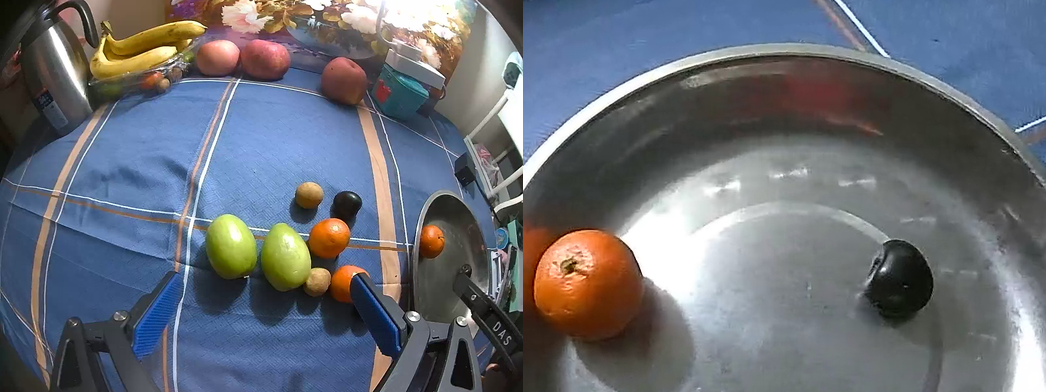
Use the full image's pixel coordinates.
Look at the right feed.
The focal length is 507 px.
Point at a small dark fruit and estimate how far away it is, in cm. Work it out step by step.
Location: (897, 277)
Opposite edges: (883, 317), (917, 248)
Apparent span = √((917 - 883)² + (317 - 248)²) = 77 px
Real span ≈ 2.8 cm
Depth = focal length × real span / apparent span = 507 × 2.8 / 77 = 18.4 cm
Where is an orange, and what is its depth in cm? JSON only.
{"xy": [589, 283], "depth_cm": 16.3}
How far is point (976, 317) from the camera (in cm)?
18.1
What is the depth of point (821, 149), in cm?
21.1
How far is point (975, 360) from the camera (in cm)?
17.4
